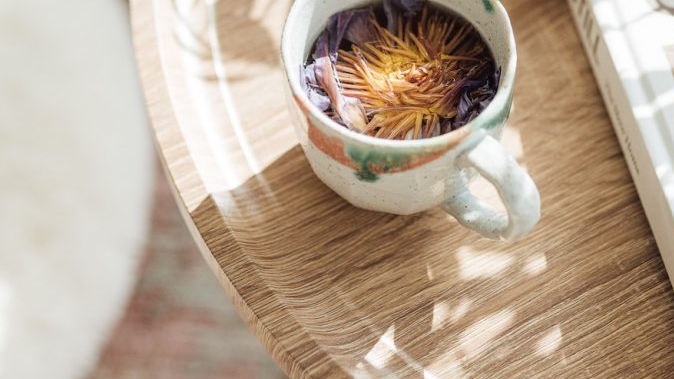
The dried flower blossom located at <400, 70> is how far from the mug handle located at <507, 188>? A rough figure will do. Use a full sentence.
Measured in 3D, the distance from the mug handle located at <507, 188> to the dried flower blossom located at <400, 70> is 7 centimeters.
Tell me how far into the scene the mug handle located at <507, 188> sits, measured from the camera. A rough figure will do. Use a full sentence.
In camera coordinates, the mug handle located at <507, 188> has a depth of 55 centimeters.
